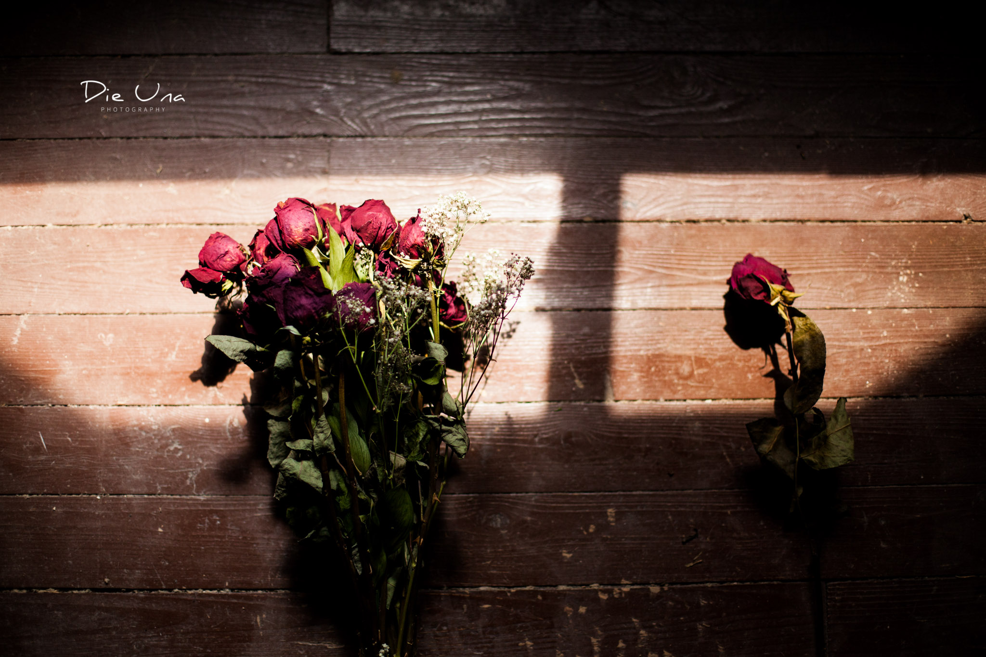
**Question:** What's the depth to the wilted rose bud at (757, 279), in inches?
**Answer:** 20.4in

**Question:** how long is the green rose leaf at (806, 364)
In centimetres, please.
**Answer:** 7.2cm

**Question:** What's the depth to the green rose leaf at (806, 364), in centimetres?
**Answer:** 50.0cm

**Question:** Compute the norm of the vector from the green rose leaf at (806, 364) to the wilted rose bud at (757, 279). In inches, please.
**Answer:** 2.9in

